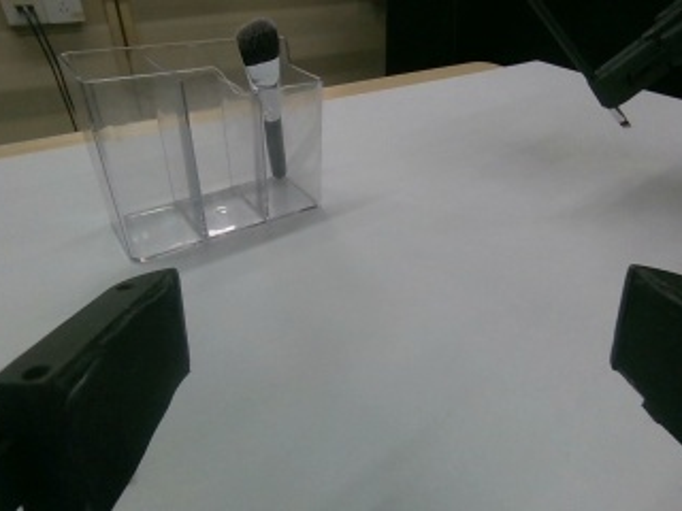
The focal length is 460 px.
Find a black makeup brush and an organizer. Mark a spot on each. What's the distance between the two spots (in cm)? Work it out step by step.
Black makeup brush: pixel (258, 35), depth ≈ 22.3 cm
Organizer: pixel (167, 103), depth ≈ 22.5 cm
Difference in the image plane ≈ 5.6 cm
Depth difference = 22.5 − 22.3 = 0.2 cm
Total distance = √(difference in the image plane² + depth difference²) = √(5.6² + 0.2²) = 5.6 cm
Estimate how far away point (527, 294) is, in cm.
25.4
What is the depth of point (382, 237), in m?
0.295
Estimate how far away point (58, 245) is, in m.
0.272
